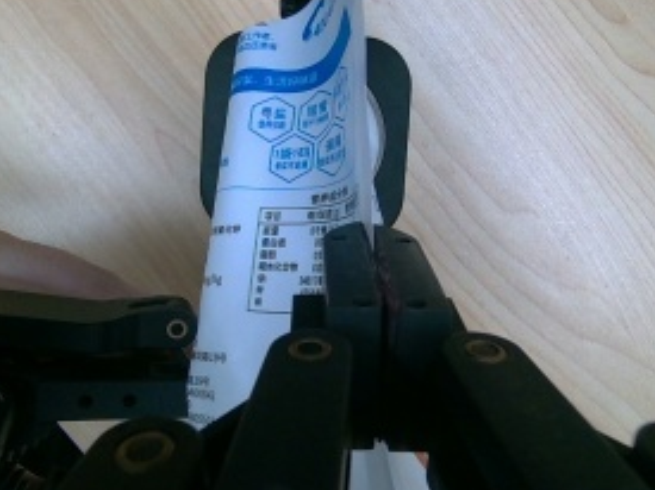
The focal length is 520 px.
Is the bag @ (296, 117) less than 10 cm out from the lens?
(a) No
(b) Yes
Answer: (a) No
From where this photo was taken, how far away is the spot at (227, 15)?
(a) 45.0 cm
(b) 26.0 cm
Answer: (b) 26.0 cm
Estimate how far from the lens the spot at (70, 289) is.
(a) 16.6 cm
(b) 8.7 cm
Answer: (a) 16.6 cm
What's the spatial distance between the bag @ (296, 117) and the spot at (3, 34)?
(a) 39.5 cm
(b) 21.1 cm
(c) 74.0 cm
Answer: (b) 21.1 cm
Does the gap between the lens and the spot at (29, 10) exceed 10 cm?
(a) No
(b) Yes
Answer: (b) Yes
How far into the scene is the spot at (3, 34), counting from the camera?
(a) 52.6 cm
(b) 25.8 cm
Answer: (b) 25.8 cm
